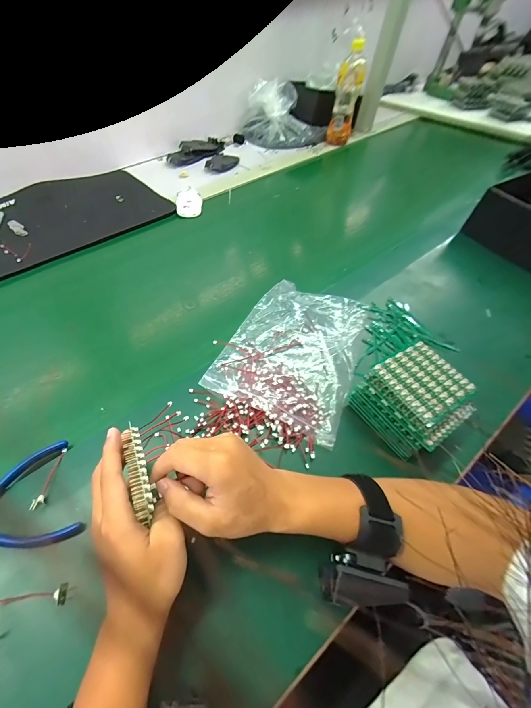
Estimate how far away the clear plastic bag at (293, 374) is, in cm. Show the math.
Edge pixels: (200, 379), (333, 447)
Actual size ≈ 21.2 cm
Size in the image = √((333 − 200)² + (447 − 379)²) = 149 px
Focal length ≈ 310 px
Distance = focal length × actual size ÷ size in the image = 310 × 21.2 ÷ 149 = 44.1 cm
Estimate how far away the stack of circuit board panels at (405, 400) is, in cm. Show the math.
Edge pixels: (377, 435), (450, 364)
Actual size ≈ 11.7 cm
Size in the image = √((450 − 377)² + (435 − 364)²) = 102 px
Distance = focal length × actual size ÷ size in the image = 310 × 11.7 ÷ 102 = 35.6 cm
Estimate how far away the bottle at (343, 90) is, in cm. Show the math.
Edge pixels: (362, 35), (334, 146)
Actual size ≈ 31.3 cm
Size in the image = √((362 − 334)² + (146 − 35)²) = 114 px
Distance = focal length × actual size ÷ size in the image = 310 × 31.3 ÷ 114 = 85.1 cm
